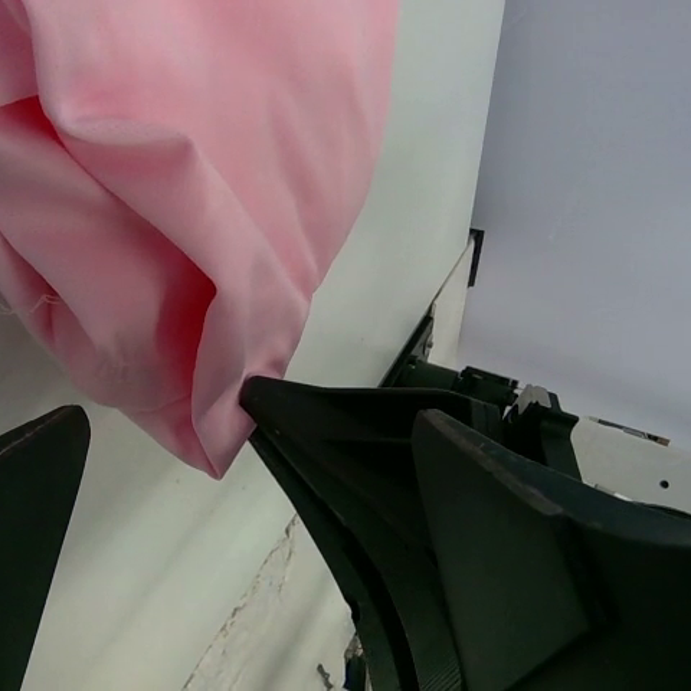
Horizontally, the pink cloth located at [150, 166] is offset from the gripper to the left.
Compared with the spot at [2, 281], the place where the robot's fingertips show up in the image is lower.
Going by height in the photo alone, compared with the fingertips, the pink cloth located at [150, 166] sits higher.
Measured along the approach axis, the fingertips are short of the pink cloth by 45 millimetres.
